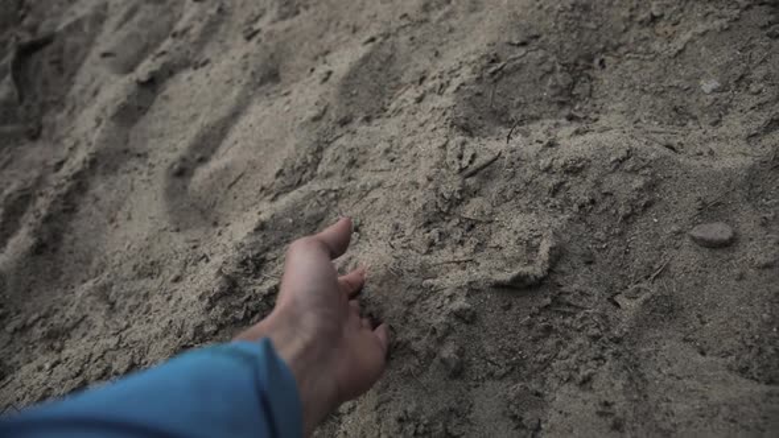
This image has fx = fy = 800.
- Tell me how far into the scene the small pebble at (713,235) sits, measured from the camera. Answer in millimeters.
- Somewhere near 784 millimeters.
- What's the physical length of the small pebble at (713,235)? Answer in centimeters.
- Best guess, 4.4 centimeters.
